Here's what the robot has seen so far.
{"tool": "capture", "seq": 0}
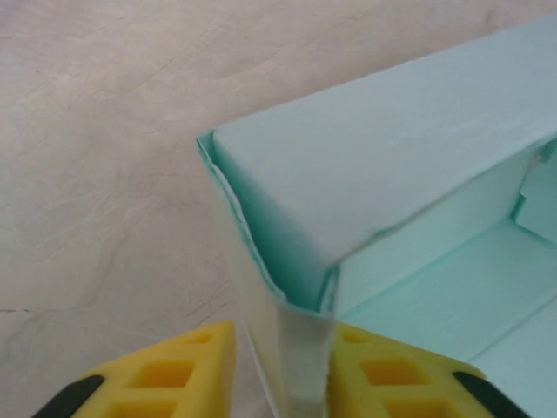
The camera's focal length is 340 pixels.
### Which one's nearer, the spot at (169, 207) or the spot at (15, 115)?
the spot at (169, 207)

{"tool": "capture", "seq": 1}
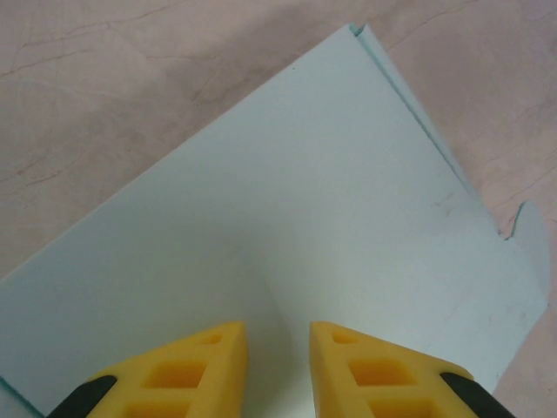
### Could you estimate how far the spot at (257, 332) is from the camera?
9.8 centimeters

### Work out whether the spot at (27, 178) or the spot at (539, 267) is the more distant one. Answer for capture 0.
the spot at (27, 178)

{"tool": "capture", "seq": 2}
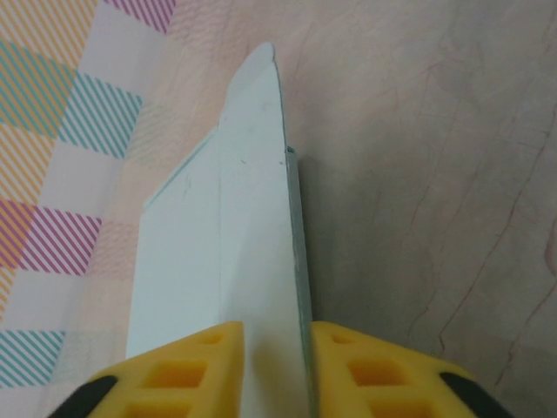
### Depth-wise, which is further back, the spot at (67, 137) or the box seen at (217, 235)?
the spot at (67, 137)

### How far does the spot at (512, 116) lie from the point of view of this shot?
10.0 centimeters

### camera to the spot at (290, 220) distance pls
9.6 centimeters

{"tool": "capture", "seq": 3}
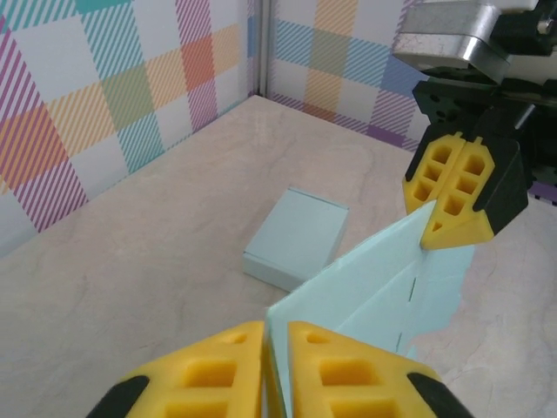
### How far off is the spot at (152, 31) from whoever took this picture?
54.7 centimeters

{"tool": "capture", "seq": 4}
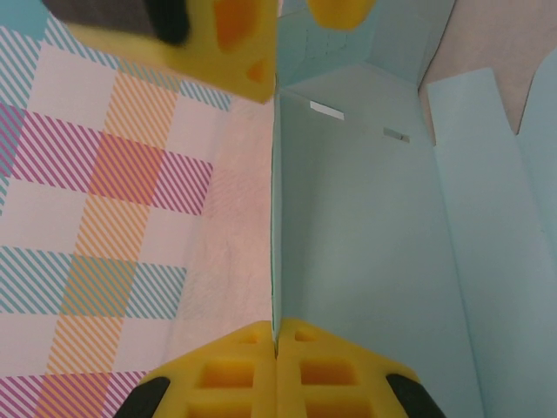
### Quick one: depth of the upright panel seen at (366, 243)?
14.4 centimeters

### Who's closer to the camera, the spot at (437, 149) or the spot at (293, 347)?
the spot at (293, 347)

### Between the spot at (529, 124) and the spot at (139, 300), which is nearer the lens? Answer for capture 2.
the spot at (529, 124)

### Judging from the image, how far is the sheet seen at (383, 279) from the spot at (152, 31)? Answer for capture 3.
55.8 centimeters

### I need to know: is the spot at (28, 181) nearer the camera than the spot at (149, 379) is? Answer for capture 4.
no

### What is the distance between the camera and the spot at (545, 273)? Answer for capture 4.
15.2 centimeters

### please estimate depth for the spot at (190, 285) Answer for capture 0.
17.2 centimeters

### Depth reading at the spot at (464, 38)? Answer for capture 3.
13.9 centimeters

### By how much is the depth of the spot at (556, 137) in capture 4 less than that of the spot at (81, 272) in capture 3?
29.6 centimeters

